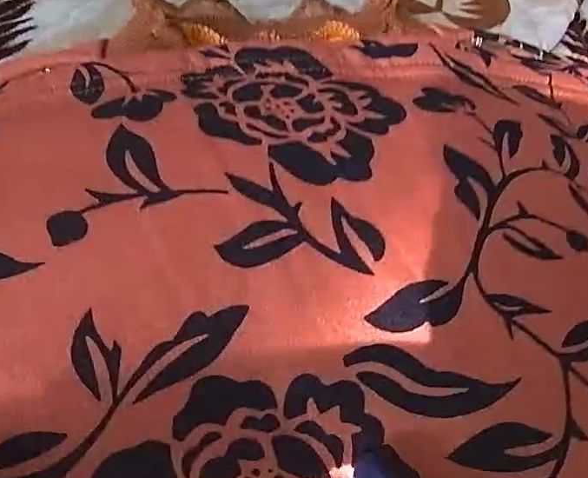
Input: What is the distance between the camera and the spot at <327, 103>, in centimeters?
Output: 18.8 cm.
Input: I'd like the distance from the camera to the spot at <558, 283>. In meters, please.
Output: 0.158 m.
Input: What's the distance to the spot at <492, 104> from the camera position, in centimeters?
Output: 21.2 cm.
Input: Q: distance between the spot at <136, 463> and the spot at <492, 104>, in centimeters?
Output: 19.3 cm.
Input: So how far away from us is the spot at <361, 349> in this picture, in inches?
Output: 5.2 in.
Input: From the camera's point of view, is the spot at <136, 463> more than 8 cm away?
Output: Yes.
